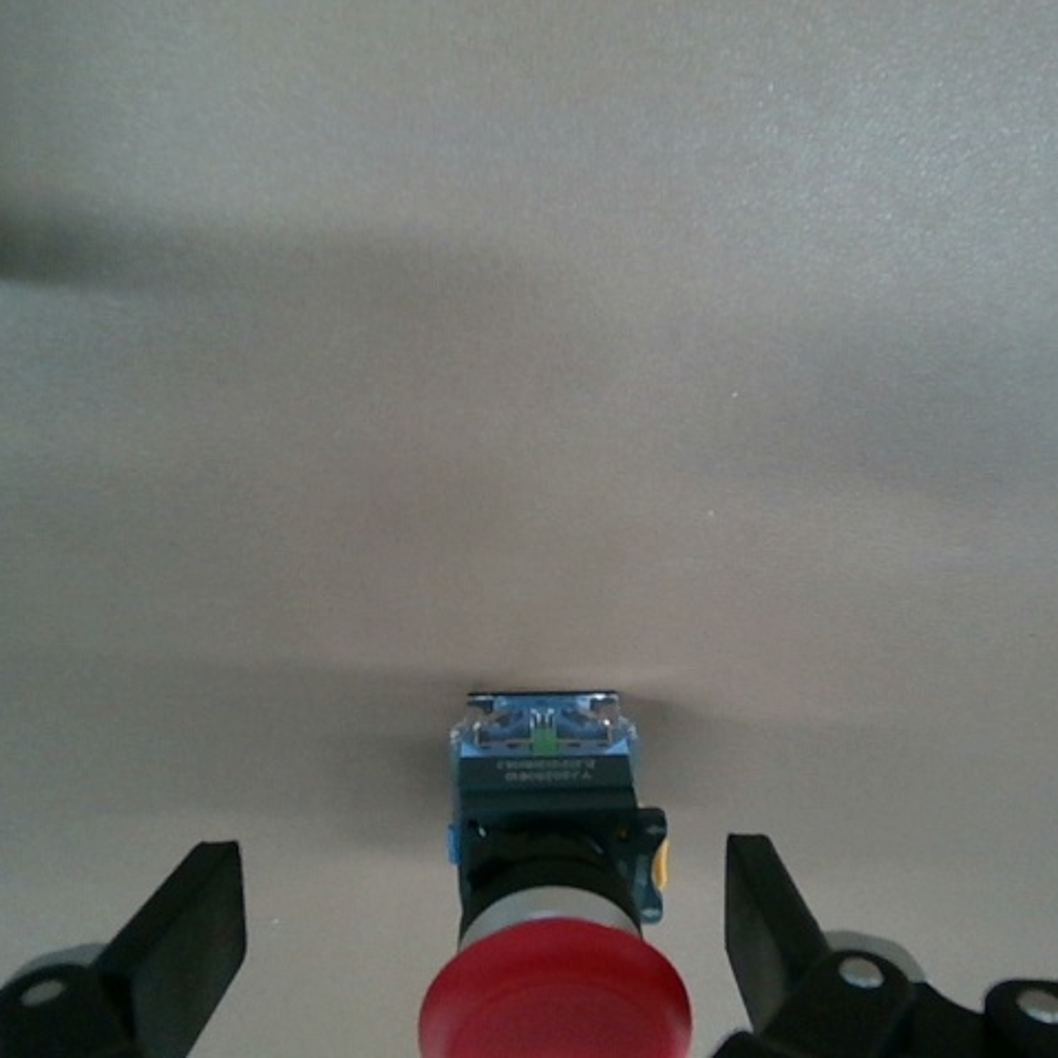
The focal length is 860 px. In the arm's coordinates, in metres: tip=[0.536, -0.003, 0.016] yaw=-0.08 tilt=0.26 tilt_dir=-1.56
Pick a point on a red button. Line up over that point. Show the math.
Red button: at (555, 1003)
Spot straight below the gripper: (487, 861)
Error right in the image ≈ 0.011 m
Error up in the image ≈ 0.011 m, ignoring height (the point only appears below the landing spot because of the viewpoint)
Image right, in the arm's axes = (cos(yaw), sin(yaw)) = (cos(-0.08), sin(-0.08)) = (0.997, -0.080)
Image up, in the arm's axes = (-sin(yaw), cos(yaw)) = (0.080, 0.997)
Move = error right · image right + error up · image up = 0.011 · (0.997, -0.080) + 0.011 · (0.080, 0.997) = (0.012, 0.010) m
Target = tip + move = (0.536, -0.003) + (0.012, 0.010) = (0.548, 0.007) m
Distance to move = √(0.012² + 0.010²) = 0.016 m
Lined up already (within 0.02 m)? 0.016 < 0.02, so yes
